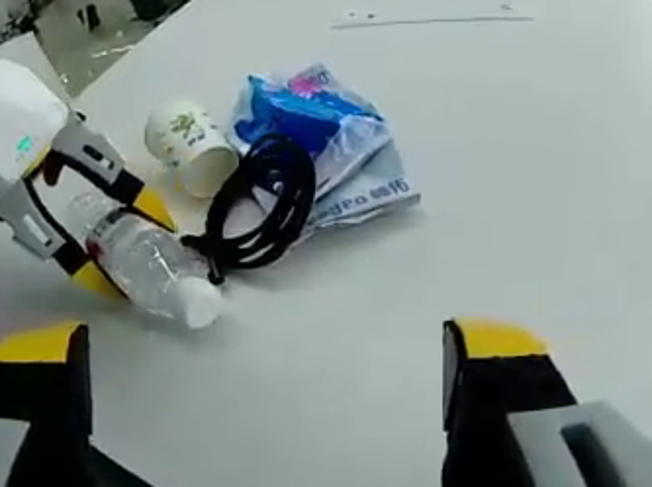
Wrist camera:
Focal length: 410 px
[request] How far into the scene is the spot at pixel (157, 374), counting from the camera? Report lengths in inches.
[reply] roughly 9.9 inches
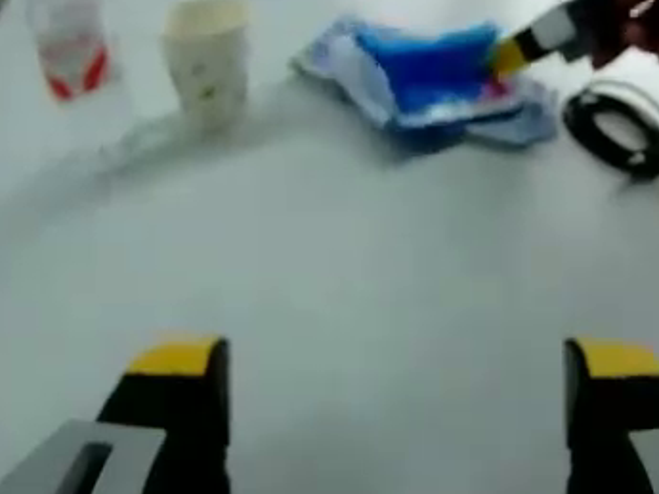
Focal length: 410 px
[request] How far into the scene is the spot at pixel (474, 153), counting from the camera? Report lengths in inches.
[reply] roughly 10.3 inches
